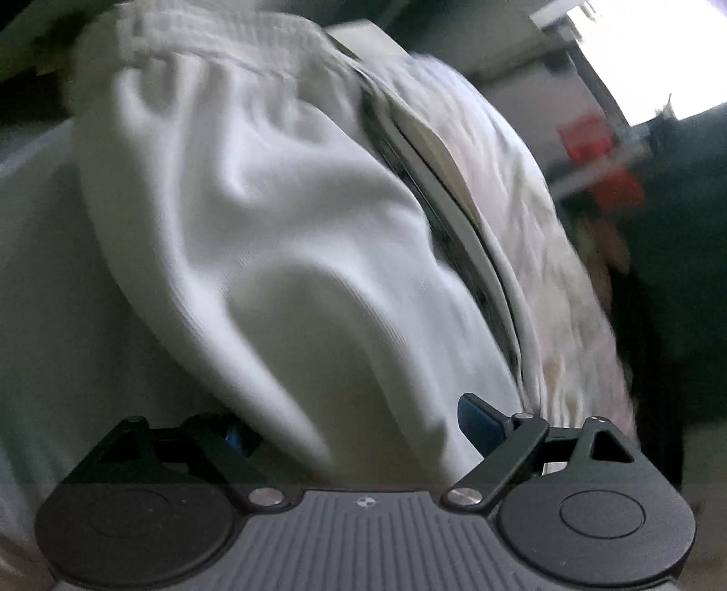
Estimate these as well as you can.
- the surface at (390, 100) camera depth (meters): 0.217
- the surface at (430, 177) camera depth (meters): 0.223
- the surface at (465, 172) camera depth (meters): 0.306
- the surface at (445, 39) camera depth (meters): 1.159
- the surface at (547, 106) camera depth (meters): 1.100
